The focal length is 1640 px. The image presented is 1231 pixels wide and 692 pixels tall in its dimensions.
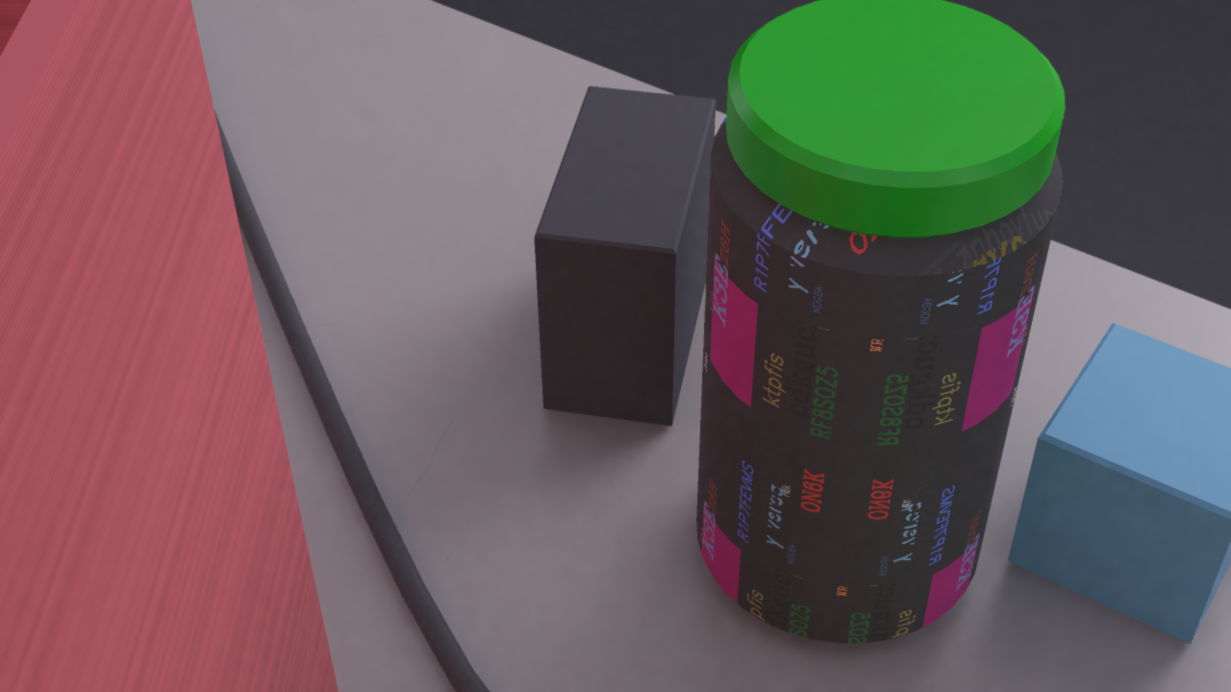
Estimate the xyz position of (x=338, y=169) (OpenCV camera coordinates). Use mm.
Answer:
(-87, -55, 513)

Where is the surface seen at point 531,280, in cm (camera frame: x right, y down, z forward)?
(-2.4, -1.9, 47.4)

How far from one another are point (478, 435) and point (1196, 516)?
0.179m

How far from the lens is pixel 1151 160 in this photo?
1521 mm

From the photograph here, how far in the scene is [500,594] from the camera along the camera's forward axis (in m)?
0.391

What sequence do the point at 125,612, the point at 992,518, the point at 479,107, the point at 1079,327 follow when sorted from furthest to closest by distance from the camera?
1. the point at 479,107
2. the point at 1079,327
3. the point at 992,518
4. the point at 125,612

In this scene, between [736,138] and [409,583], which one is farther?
[409,583]

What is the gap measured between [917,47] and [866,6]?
0.017m

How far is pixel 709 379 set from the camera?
0.352 metres

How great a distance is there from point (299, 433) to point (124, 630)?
0.241 m

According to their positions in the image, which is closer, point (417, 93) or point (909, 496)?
point (909, 496)

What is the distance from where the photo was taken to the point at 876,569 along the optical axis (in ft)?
1.164

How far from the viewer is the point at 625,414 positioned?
1.412 feet

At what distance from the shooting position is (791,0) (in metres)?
1.728

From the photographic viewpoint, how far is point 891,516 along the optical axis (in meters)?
0.343

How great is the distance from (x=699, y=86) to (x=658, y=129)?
3.963 feet

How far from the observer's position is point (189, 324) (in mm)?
215
